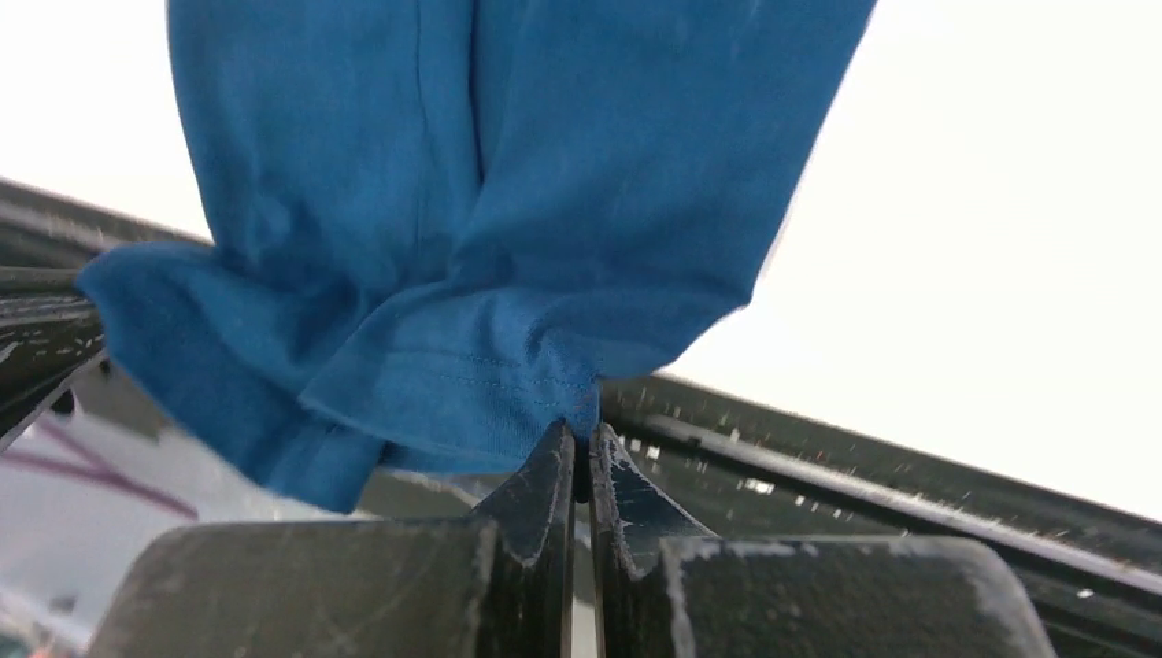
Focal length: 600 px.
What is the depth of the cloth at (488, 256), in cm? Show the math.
Actual size ≈ 21.1 cm
Opposite edges: (106, 256), (766, 256)
Apparent size = 766 - 106 = 660 px
Depth = focal length × actual size / apparent size = 600 × 21.1 / 660 = 19.2 cm
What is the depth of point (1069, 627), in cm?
20.9
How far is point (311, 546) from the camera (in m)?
0.03
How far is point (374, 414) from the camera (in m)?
0.17
